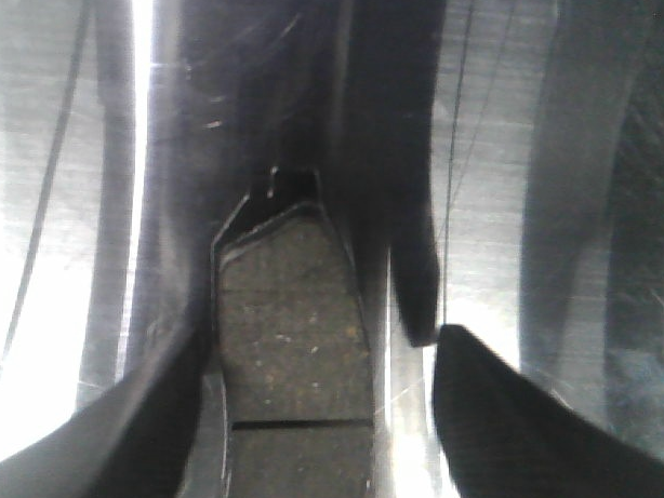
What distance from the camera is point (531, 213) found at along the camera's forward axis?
133 millimetres

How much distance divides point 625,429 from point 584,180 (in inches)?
2.93

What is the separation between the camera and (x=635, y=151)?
0.426 feet

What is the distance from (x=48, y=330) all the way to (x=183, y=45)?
0.243ft

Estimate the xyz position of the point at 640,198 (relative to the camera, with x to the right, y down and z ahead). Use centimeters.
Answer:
(7.6, -1.3, 13.4)

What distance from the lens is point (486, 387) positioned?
9.3 centimetres

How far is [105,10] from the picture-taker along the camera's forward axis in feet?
0.351

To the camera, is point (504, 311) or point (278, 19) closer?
point (278, 19)

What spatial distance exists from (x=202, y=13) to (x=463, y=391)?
3.62 inches

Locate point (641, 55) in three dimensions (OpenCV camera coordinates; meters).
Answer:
(0.070, -0.044, 0.123)

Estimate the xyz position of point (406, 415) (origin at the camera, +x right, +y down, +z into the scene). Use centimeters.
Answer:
(2.0, 4.4, 14.6)

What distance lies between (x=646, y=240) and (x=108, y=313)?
0.134 m

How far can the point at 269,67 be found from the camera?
115mm

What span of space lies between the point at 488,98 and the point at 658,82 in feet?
0.132

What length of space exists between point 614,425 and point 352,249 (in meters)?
0.091

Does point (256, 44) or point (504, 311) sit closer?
point (256, 44)

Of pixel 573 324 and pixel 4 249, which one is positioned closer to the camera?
pixel 4 249

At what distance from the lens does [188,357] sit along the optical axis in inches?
4.26

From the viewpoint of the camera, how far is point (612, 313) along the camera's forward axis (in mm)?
143

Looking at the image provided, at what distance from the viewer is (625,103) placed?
0.126m

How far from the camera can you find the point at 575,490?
0.212ft
